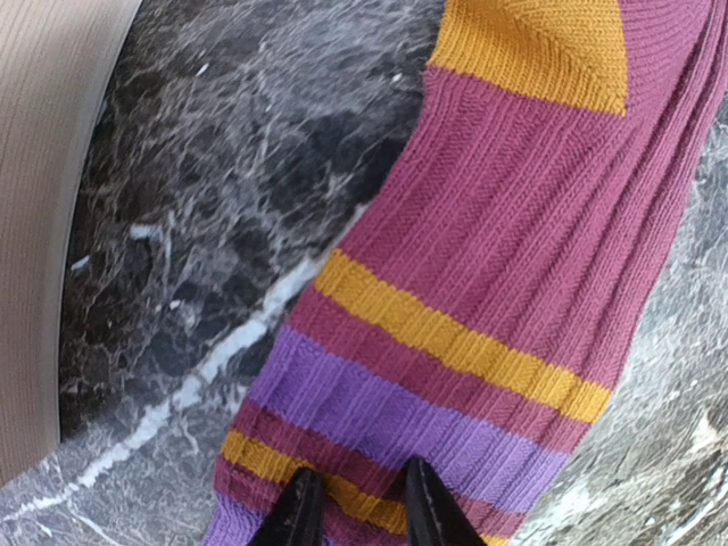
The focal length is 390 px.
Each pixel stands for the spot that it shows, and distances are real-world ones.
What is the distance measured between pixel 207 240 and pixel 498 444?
0.291ft

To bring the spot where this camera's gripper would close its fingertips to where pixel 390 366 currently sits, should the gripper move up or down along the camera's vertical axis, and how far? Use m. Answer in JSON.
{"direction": "up", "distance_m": 0.030}

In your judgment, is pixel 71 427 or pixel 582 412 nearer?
pixel 582 412

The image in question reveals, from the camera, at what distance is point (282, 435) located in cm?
9.3

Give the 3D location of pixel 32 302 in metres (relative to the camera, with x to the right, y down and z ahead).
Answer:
(-0.092, 0.008, 0.085)

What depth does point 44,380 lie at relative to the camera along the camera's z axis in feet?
0.314

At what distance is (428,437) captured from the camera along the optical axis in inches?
3.48

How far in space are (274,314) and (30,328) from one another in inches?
3.00

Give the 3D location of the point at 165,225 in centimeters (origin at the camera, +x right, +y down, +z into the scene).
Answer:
(-4.9, -1.3, 9.3)

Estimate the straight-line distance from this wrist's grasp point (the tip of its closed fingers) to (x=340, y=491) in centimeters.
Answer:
0.9

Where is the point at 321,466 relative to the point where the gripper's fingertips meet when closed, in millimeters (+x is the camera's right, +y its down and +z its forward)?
(-11, -2, 2)

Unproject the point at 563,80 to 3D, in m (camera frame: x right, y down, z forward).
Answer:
(0.048, -0.045, 0.074)

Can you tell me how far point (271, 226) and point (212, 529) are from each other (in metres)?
0.096

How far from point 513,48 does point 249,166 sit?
0.069 m

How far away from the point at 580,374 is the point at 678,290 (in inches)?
1.57

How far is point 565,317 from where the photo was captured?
0.271ft

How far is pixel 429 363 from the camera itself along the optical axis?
3.45 inches

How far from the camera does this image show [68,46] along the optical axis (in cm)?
6.9

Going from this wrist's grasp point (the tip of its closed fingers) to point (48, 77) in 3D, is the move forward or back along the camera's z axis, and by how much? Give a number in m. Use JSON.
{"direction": "back", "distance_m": 0.023}

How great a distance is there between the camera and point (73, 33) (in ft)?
0.224

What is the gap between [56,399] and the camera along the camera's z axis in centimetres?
10.3

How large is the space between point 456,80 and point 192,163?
6.8 centimetres

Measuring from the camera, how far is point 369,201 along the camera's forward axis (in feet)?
0.290

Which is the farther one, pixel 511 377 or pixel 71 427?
pixel 71 427
